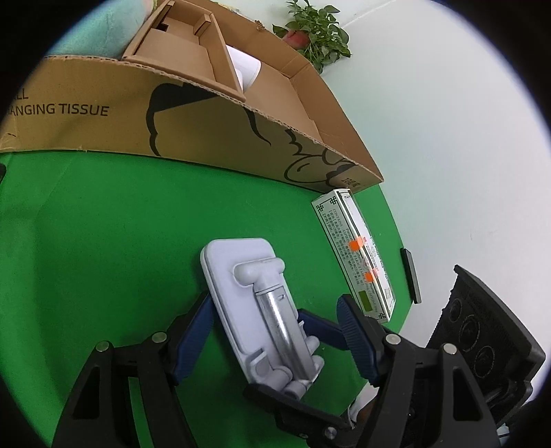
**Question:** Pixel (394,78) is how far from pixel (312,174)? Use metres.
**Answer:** About 0.800 metres apart.

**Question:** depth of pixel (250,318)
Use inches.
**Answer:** Somewhere near 4.1 inches.

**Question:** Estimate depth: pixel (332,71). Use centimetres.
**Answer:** 75.5 centimetres, roughly.

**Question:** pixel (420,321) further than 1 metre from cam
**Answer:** nope

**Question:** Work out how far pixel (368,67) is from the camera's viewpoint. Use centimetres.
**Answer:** Looks like 62.9 centimetres.

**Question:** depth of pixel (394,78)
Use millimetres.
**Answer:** It's about 564 millimetres away.

